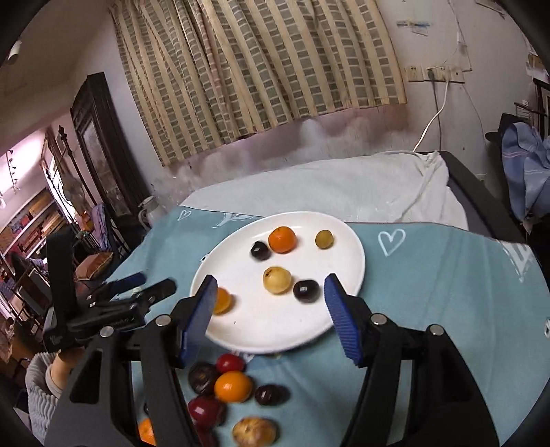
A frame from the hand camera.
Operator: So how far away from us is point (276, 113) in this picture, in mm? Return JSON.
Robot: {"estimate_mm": 854}
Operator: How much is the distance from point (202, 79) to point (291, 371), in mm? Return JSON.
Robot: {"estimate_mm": 1128}
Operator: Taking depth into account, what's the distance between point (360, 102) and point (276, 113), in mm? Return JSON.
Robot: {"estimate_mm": 370}
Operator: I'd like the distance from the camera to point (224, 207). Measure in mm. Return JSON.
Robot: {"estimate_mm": 591}
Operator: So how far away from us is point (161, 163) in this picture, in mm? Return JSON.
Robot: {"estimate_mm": 1262}
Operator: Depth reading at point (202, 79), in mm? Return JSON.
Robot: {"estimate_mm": 813}
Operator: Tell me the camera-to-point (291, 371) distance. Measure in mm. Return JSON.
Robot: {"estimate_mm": 183}
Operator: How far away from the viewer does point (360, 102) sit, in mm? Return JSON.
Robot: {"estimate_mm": 686}
